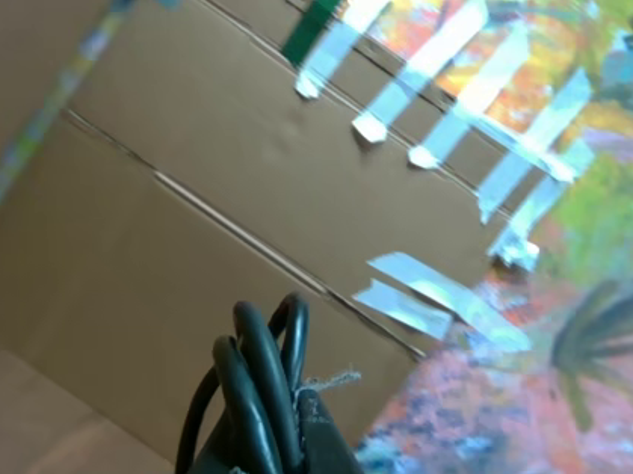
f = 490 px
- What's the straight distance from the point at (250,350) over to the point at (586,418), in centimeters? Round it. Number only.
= 108
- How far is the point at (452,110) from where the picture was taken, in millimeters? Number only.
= 904
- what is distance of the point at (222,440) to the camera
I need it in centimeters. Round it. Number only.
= 7
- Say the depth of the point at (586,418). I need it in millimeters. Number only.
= 959
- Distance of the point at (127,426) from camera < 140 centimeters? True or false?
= true
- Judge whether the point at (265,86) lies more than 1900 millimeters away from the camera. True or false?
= false
